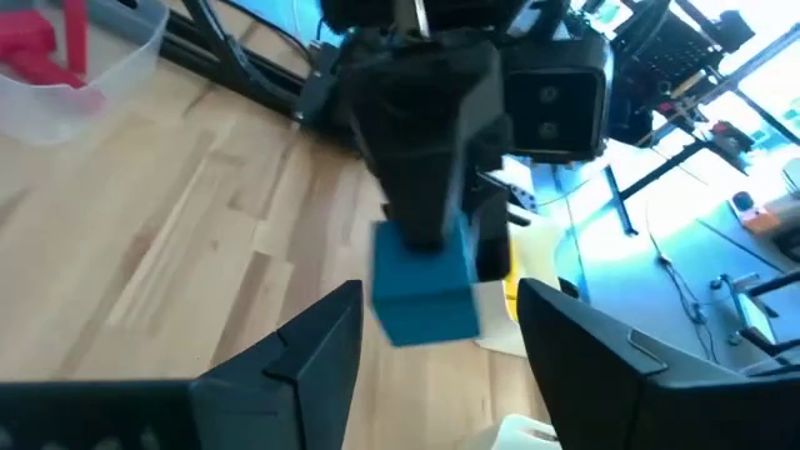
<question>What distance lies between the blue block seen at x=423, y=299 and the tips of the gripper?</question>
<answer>0.7 centimeters</answer>
